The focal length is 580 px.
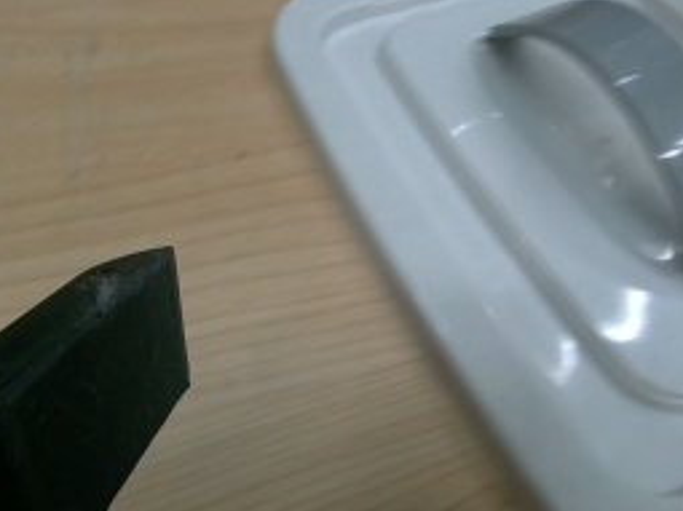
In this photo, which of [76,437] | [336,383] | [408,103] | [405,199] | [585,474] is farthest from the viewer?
[408,103]

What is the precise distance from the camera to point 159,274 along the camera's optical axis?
0.260ft

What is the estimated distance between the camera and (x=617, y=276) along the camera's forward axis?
0.538 feet

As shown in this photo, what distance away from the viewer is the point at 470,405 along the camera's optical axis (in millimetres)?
147

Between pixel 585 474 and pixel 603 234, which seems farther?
pixel 603 234

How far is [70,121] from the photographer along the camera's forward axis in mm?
212

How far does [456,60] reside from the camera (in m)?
0.220

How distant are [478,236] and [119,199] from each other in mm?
114

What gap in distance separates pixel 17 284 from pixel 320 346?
0.295ft

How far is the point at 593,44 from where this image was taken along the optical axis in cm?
15.2

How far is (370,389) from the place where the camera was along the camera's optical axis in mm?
152

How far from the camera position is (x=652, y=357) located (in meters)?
0.149

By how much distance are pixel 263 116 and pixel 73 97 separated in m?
0.070

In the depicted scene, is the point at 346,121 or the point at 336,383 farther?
the point at 346,121

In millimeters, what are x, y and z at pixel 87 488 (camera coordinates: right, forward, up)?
(-28, 67, -26)

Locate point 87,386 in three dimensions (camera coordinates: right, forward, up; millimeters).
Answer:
(-28, 67, -15)

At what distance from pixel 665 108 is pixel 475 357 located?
0.081m

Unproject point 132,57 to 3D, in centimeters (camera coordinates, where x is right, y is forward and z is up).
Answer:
(-7.9, 23.0, 7.6)

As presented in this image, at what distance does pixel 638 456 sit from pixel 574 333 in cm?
3.5

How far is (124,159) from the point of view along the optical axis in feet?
0.661

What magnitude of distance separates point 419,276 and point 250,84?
107 millimetres

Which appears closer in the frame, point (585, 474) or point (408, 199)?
point (585, 474)

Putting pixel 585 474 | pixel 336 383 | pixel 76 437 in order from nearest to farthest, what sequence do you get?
pixel 76 437
pixel 585 474
pixel 336 383
